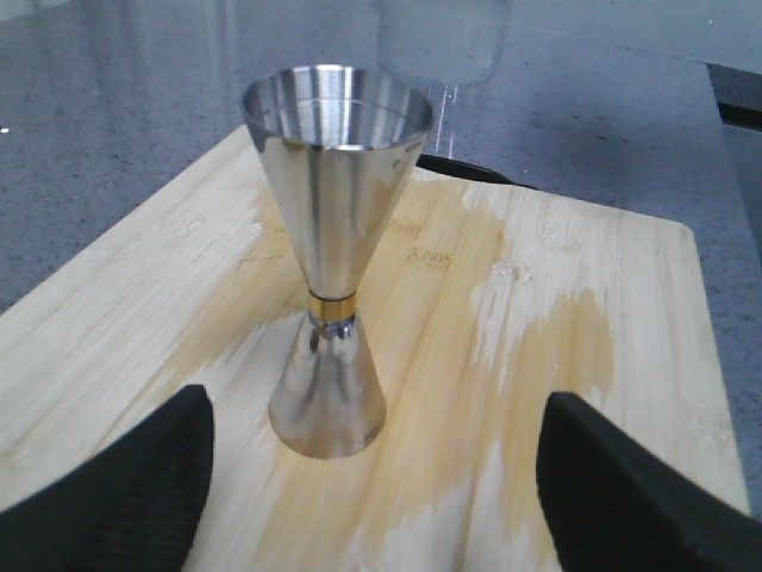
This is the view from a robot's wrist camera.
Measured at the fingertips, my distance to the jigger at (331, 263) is 51 mm.
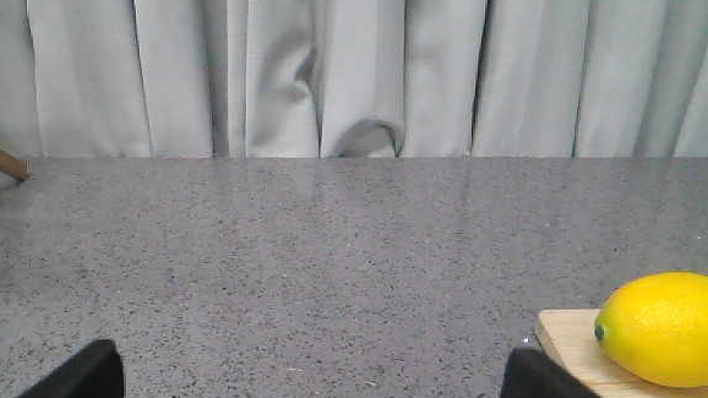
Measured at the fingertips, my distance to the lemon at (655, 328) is 291 mm.
